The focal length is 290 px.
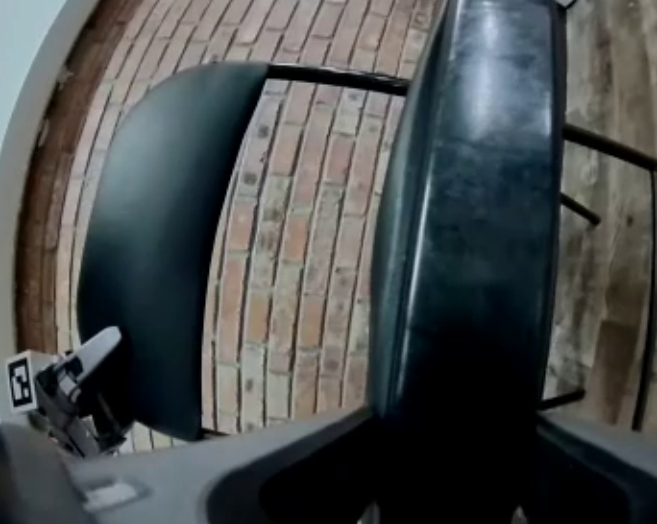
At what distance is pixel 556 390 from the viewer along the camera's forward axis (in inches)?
21.18

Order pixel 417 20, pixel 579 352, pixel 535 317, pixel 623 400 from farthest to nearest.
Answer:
pixel 417 20, pixel 579 352, pixel 623 400, pixel 535 317

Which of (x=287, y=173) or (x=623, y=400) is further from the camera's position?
(x=287, y=173)

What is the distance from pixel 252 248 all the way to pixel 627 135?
888 millimetres

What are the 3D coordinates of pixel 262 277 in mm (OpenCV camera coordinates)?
(-143, 32, 668)

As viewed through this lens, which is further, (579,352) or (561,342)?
(561,342)

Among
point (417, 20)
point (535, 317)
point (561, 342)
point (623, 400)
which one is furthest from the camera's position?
point (417, 20)

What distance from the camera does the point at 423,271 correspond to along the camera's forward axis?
8.7cm

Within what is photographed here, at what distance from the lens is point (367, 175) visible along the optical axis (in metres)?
0.657

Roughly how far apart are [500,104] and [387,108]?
0.653 m

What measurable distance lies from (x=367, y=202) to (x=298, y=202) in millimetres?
151

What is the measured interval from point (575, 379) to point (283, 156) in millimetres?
846

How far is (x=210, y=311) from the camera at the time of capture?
674 mm

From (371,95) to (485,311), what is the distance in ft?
2.328

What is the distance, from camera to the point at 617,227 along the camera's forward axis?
0.417m

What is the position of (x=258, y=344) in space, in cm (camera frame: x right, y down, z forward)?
(-15.9, 17.8, 67.1)

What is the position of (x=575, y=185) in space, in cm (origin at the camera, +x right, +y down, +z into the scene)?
(62.1, -21.6, 56.6)

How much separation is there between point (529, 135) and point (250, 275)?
2.092ft

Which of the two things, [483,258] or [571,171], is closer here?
[483,258]

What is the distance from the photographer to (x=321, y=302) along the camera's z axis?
664mm

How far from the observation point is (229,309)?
67.1 cm

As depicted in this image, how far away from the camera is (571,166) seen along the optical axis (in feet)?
1.928

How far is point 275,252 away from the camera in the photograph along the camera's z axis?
66.6 centimetres
